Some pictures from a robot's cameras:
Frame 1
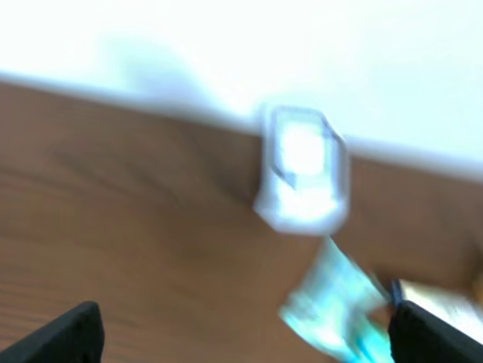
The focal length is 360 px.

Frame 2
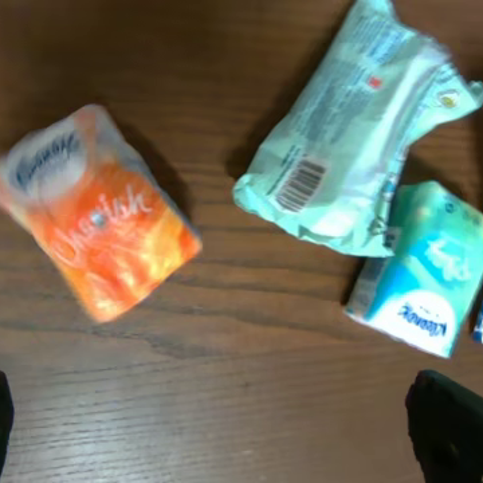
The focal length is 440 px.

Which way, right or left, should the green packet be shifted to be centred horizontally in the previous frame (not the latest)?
Left.
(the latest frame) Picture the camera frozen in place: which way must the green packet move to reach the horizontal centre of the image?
Left.
